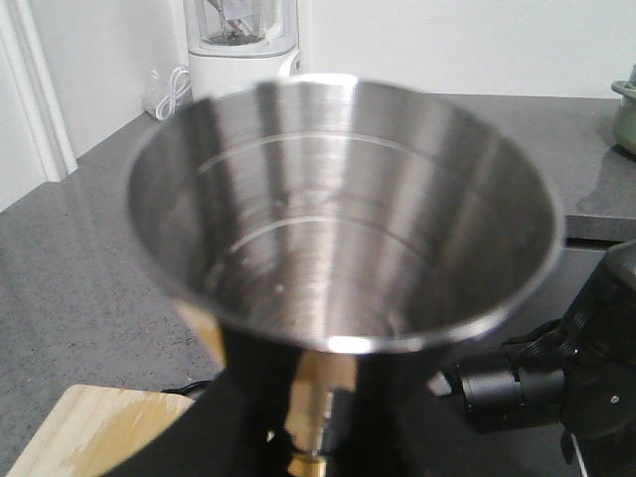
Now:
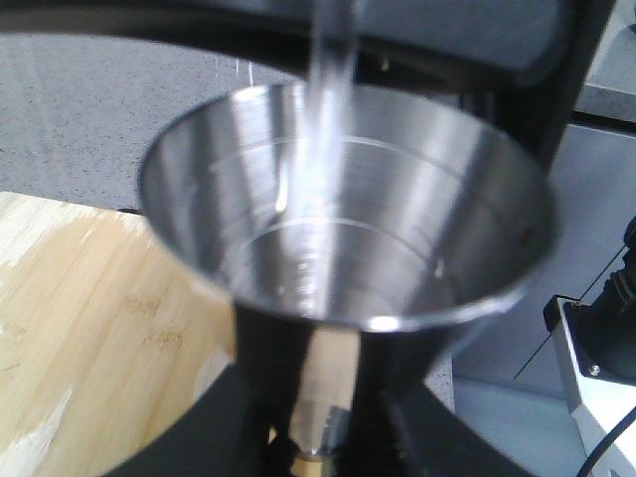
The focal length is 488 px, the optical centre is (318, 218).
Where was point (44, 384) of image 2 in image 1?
out of view
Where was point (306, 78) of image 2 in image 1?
moved
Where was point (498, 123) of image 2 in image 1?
moved
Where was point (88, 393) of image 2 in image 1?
out of view
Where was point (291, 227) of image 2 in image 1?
moved
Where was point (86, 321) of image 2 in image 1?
out of view
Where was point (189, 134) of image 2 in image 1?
moved
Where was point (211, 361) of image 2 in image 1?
out of view
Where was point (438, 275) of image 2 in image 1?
moved
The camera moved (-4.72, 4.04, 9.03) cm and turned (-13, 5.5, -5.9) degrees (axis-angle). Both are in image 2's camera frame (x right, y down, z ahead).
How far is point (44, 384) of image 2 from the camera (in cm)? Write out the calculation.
Match in image 1: out of view, so can't triangulate
Depth by eye ≈ 24.8 cm
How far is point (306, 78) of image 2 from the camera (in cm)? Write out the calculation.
Match in image 1: it moved, so can't triangulate
Depth by eye ≈ 9.9 cm
